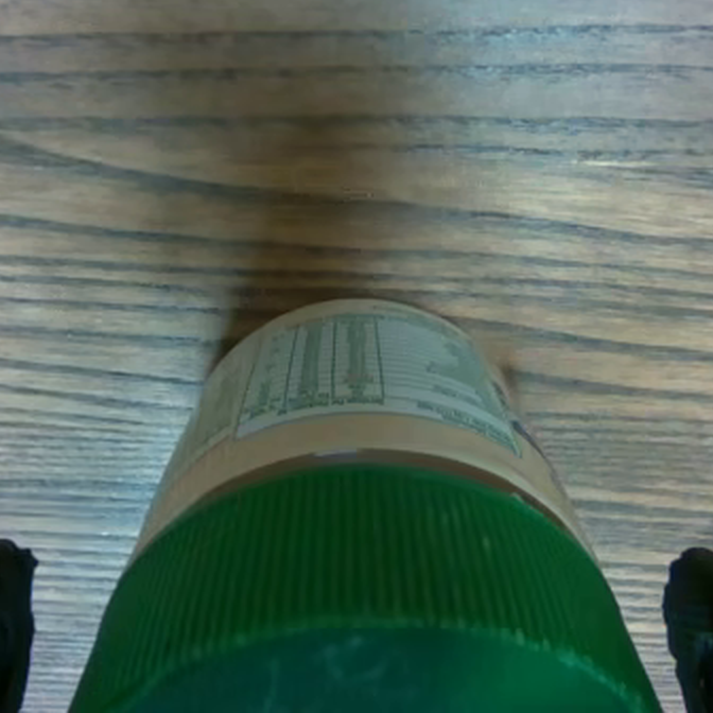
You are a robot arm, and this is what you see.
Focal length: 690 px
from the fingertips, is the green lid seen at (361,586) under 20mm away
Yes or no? No
